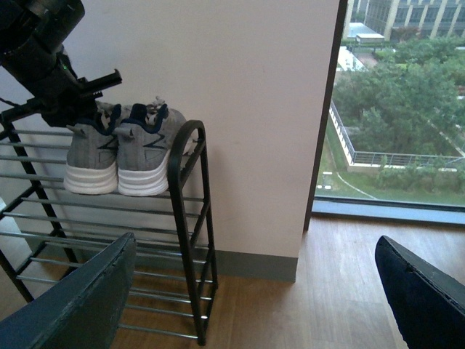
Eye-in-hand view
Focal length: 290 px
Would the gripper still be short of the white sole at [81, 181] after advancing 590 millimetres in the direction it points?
No.
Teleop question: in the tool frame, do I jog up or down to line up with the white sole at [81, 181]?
Down.
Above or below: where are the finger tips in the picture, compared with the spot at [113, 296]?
Above.
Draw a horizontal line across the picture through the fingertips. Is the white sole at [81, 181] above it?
Yes.
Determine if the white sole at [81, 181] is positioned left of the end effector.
Yes.
